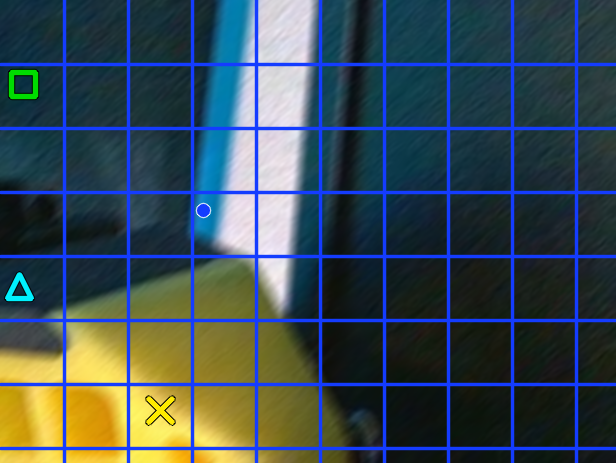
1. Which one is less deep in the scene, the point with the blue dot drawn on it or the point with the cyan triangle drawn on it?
point with the cyan triangle drawn on it
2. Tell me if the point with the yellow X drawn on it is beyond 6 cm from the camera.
yes
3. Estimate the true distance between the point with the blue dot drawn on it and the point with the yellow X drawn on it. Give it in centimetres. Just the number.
67.4
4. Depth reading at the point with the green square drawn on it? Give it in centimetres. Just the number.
69.7
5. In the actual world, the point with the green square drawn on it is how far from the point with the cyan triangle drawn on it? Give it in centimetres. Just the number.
61.6
